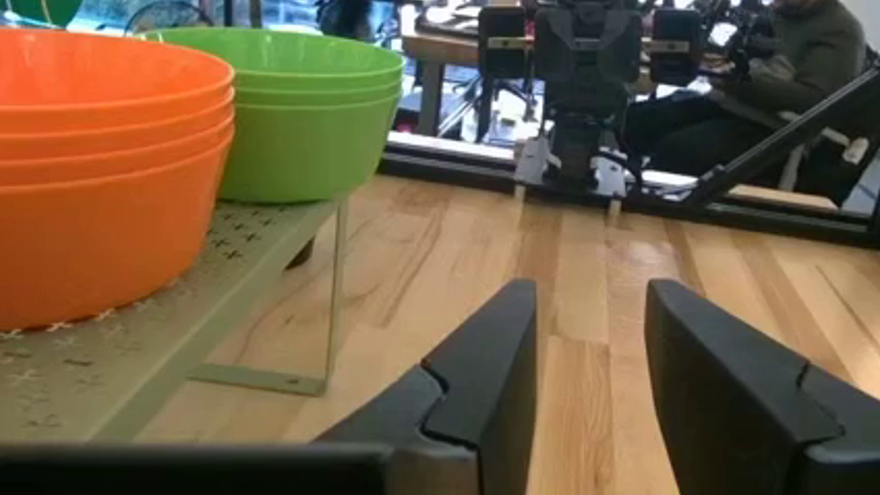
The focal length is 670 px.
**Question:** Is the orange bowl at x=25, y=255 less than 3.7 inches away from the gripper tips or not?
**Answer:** No

